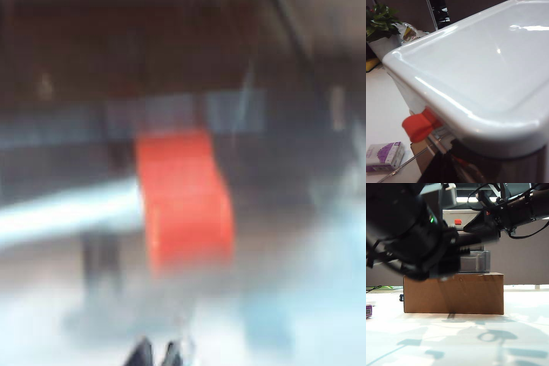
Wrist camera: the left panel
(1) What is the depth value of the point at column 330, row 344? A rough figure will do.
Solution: The depth is 21 cm.
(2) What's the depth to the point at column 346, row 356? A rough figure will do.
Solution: That's 21 cm.
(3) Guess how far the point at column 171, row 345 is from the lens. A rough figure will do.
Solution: Maybe 21 cm.
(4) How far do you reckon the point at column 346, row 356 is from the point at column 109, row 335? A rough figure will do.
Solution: Roughly 9 cm in a straight line.
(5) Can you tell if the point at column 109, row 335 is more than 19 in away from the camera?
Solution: no
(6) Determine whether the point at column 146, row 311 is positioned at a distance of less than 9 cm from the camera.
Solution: no
